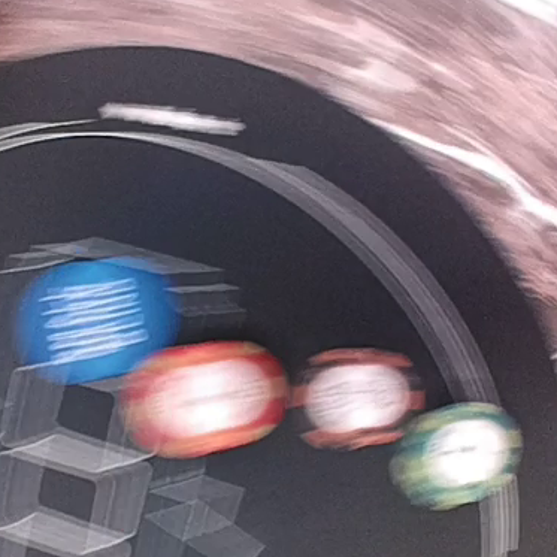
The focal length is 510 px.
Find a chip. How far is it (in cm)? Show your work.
Location: (199, 400)
Edge pixels: (197, 346), (213, 452)
Size in the image = √((213 − 197)² + (452 − 346)²) = 107 px
Actual size ≈ 4.1 cm
Distance from the camera = focal length × actual size / size in the image = 510 × 4.1 / 107 = 19.5 cm
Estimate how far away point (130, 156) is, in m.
0.217
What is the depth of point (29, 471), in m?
0.198
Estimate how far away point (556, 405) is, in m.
0.210
